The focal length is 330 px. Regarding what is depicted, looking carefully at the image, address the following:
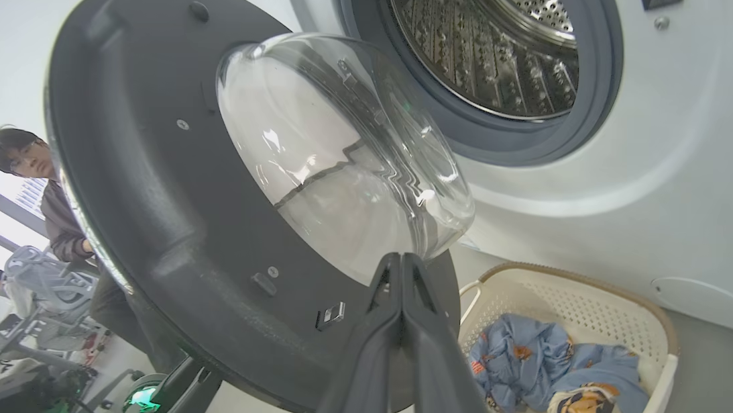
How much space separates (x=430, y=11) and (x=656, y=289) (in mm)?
485

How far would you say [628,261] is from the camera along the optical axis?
388 millimetres

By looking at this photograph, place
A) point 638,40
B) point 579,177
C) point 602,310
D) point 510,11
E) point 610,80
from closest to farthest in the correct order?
point 638,40 → point 610,80 → point 579,177 → point 602,310 → point 510,11

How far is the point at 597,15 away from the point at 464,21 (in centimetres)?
32.5

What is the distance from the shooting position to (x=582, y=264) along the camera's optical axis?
0.473m

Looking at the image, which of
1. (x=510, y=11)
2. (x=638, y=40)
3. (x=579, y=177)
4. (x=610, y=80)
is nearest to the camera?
(x=638, y=40)

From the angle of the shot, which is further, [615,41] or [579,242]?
[579,242]

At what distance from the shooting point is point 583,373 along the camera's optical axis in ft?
1.326

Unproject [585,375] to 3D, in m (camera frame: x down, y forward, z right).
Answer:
(0.214, 0.401, 0.276)

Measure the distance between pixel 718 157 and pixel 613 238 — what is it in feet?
0.600

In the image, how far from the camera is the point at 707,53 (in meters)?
0.180

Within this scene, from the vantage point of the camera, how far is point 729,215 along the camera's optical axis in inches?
9.45

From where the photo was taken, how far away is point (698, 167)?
230mm

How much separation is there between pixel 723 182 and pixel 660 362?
0.895ft

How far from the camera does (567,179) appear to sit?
37.7cm

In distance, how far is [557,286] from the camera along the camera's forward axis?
484 mm

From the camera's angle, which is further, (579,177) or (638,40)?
(579,177)

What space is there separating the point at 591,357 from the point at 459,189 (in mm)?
368

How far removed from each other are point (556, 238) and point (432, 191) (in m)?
0.322

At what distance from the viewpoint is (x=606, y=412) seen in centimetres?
34.3

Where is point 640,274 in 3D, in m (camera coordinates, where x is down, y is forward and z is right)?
(0.087, 0.395, 0.345)

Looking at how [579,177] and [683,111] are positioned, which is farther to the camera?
[579,177]

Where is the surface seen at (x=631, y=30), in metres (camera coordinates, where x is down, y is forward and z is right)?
(-0.117, 0.206, 0.176)
